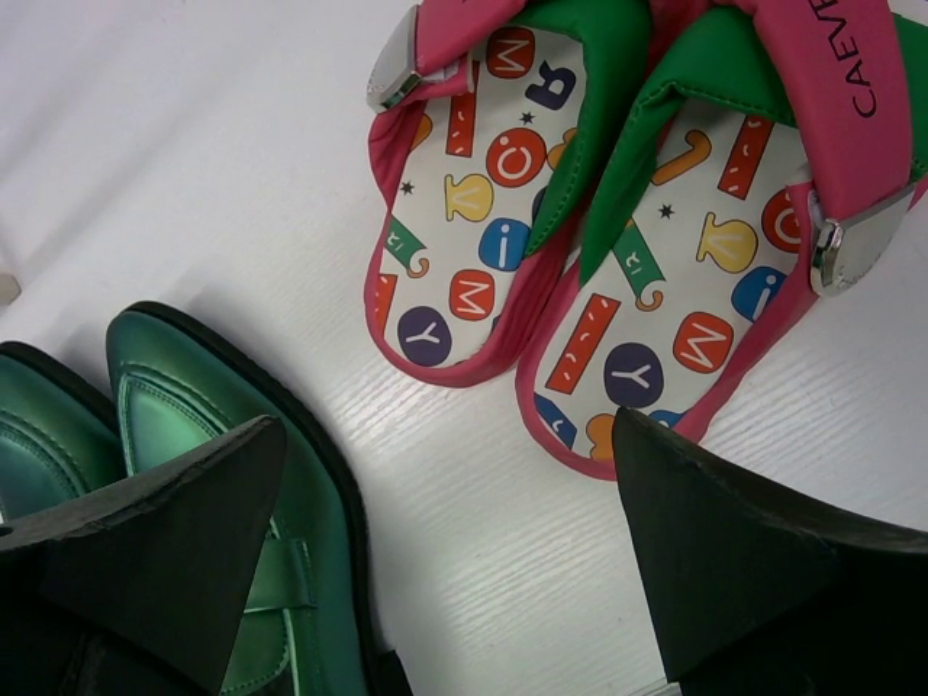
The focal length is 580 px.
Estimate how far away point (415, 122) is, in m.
0.247
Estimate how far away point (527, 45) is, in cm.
24.3
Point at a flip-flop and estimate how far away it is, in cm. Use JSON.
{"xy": [701, 264], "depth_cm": 22.4}
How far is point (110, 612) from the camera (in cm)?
7.7
